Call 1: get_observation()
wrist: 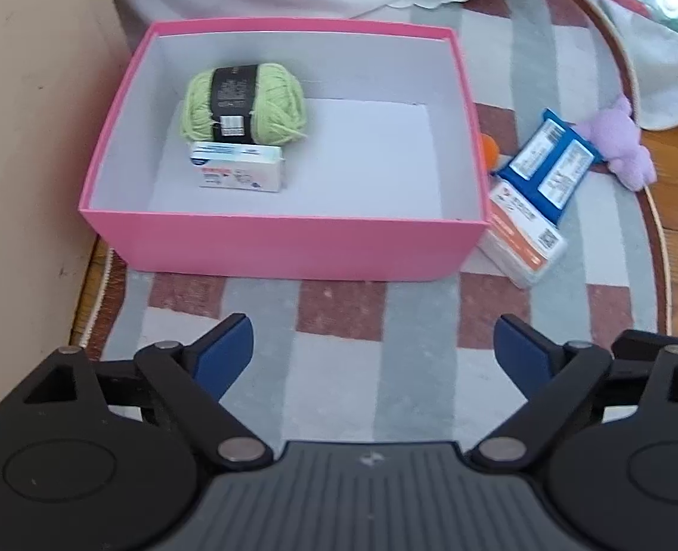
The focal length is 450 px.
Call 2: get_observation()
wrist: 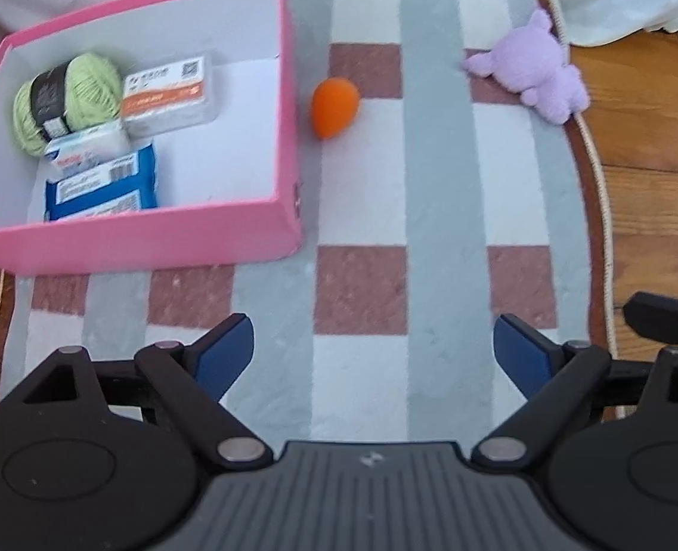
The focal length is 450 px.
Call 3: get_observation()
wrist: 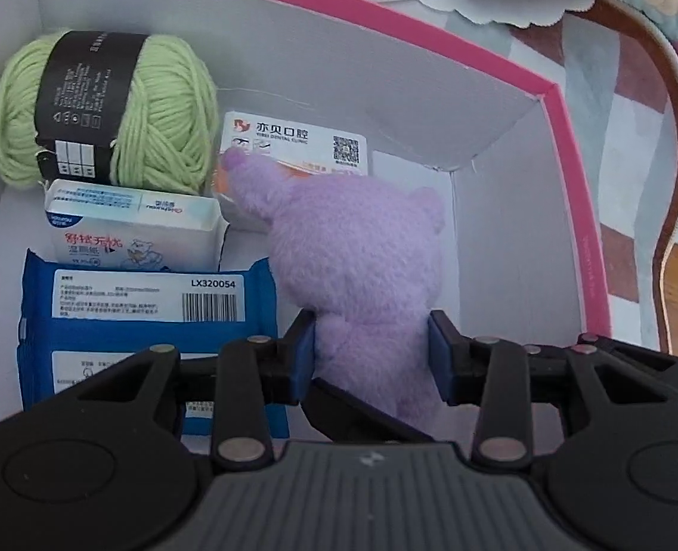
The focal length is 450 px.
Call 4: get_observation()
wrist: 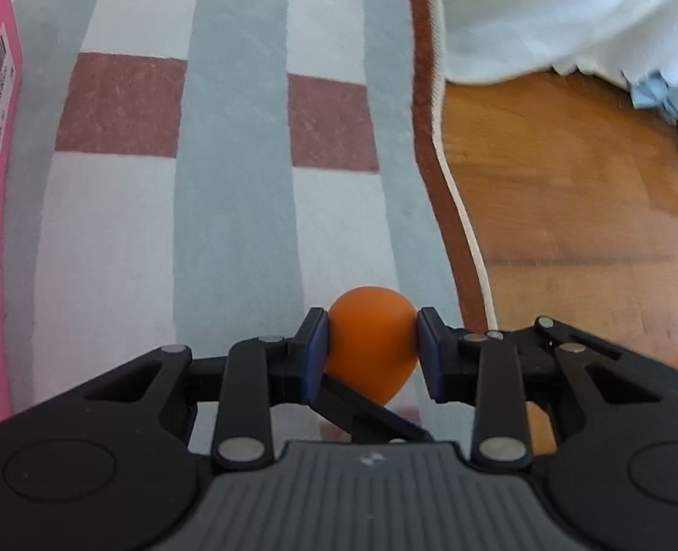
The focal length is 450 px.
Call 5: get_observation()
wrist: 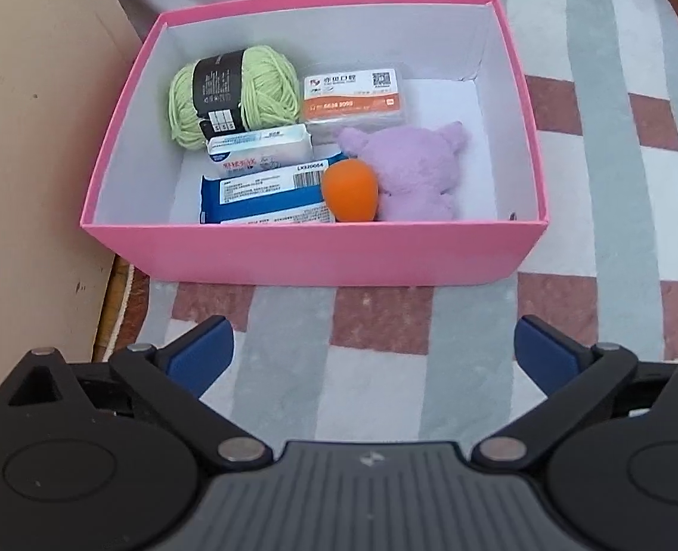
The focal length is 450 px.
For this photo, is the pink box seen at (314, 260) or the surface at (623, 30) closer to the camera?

the pink box seen at (314, 260)

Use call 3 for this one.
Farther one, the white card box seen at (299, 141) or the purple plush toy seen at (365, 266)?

the white card box

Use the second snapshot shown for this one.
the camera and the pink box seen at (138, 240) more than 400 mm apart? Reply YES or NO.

NO

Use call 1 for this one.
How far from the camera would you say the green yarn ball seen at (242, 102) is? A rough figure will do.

360 mm

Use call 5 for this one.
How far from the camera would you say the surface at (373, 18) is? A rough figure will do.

314 mm

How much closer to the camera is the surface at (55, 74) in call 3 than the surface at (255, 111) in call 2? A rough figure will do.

226 mm

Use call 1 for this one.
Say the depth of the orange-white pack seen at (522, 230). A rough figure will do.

366 mm

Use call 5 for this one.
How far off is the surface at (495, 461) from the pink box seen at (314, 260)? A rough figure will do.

225 mm

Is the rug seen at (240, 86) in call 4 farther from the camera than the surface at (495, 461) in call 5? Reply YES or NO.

YES

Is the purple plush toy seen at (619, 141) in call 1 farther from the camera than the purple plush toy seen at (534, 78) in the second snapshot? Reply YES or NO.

YES

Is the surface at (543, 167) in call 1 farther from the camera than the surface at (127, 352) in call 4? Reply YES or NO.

YES

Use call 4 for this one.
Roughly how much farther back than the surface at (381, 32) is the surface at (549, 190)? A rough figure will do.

68 mm

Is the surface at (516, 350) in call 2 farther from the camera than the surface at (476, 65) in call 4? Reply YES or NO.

NO

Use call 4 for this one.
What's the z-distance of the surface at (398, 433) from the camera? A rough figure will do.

136 mm

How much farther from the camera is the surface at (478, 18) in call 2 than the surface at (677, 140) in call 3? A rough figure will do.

77 mm

